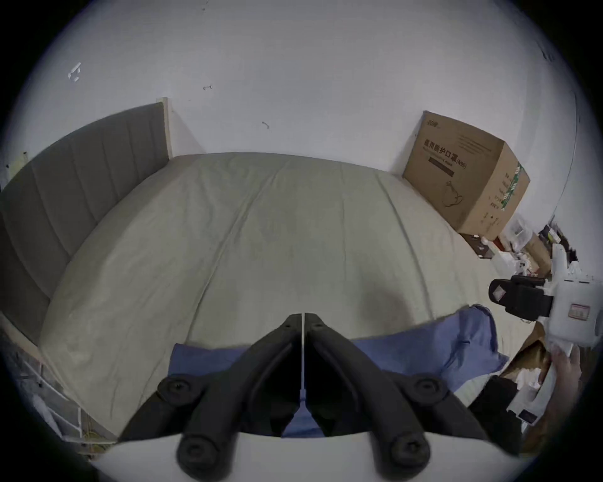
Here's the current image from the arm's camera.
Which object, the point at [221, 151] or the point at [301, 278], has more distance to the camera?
The point at [221, 151].
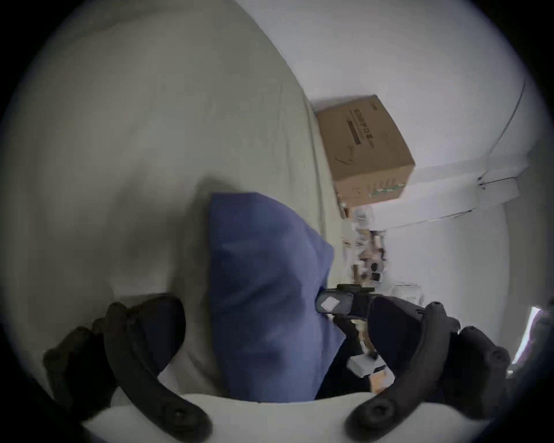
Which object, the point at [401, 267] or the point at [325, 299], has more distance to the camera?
The point at [401, 267].
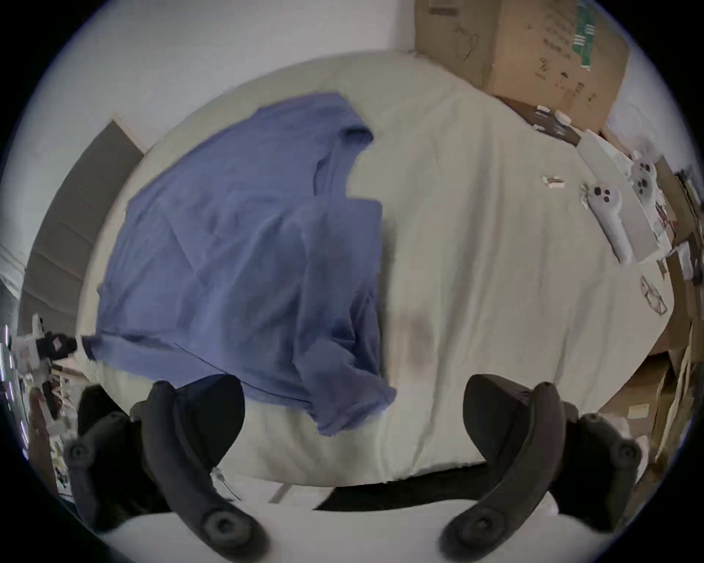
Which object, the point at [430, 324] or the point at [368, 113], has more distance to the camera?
The point at [368, 113].
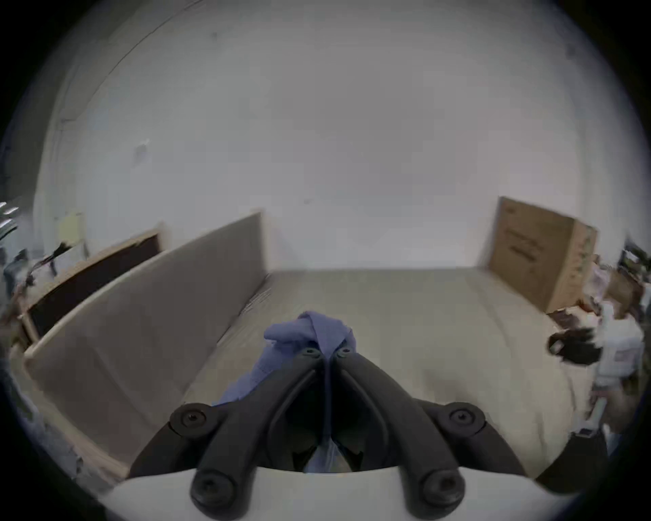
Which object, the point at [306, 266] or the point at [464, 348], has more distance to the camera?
The point at [306, 266].
